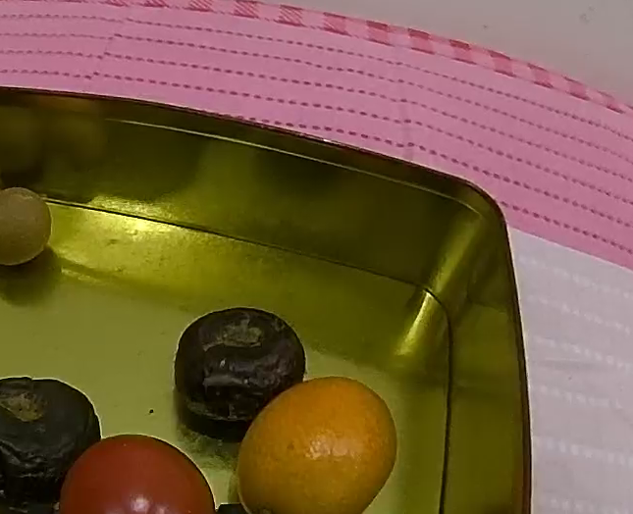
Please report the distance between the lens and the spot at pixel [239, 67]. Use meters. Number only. 0.29
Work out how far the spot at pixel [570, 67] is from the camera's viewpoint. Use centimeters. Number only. 36
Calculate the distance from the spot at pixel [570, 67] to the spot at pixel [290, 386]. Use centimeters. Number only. 32
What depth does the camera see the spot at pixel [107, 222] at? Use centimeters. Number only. 20
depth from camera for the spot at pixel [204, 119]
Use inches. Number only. 7
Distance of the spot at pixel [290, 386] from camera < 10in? Yes
